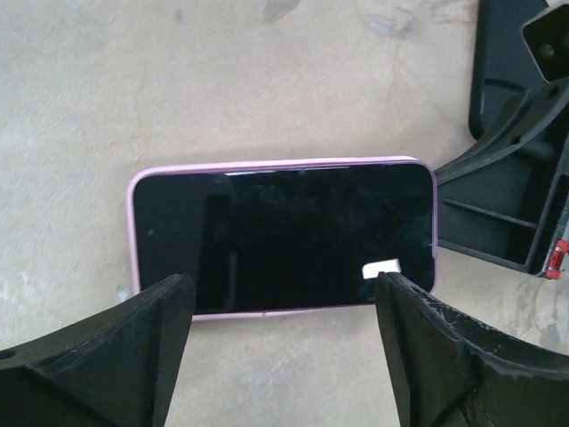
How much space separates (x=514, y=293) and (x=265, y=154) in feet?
0.735

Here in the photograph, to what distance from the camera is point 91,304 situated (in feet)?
0.615

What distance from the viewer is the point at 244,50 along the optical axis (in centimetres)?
23.1

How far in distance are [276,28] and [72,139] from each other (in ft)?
0.445

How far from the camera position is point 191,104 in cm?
21.6

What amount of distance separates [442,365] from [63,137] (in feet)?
0.635

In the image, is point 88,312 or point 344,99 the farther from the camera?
point 344,99

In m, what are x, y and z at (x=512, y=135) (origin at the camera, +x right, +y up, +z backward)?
(0.118, 0.040, -0.191)

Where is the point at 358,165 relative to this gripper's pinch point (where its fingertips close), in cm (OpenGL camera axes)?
(3.4, 4.9, -2.9)

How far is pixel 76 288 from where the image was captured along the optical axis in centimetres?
18.6

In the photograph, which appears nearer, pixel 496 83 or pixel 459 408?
pixel 459 408

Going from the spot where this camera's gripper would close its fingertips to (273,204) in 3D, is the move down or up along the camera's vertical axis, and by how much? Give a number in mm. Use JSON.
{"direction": "up", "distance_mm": 31}

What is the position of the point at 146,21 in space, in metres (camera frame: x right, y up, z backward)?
(-0.075, 0.104, -0.213)

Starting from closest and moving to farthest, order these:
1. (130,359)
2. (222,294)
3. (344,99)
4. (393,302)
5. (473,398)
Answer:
1. (473,398)
2. (130,359)
3. (393,302)
4. (222,294)
5. (344,99)

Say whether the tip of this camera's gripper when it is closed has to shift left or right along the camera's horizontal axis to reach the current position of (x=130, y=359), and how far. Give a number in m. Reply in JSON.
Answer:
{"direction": "left", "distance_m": 0.040}

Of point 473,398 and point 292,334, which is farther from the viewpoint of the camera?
point 292,334

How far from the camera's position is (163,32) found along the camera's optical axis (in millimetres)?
215

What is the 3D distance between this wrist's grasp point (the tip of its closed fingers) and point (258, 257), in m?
0.035

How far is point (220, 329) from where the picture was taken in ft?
0.681

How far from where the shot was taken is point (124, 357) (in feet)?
0.309

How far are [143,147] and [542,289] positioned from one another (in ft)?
1.044

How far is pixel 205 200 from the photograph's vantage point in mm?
180

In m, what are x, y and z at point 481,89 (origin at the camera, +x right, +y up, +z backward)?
(0.153, 0.096, -0.288)

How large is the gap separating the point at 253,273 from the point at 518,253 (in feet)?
0.439

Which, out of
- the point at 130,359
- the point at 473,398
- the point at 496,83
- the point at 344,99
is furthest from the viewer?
the point at 496,83

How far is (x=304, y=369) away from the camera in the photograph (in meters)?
0.221

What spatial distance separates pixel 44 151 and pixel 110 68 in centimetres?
5.4
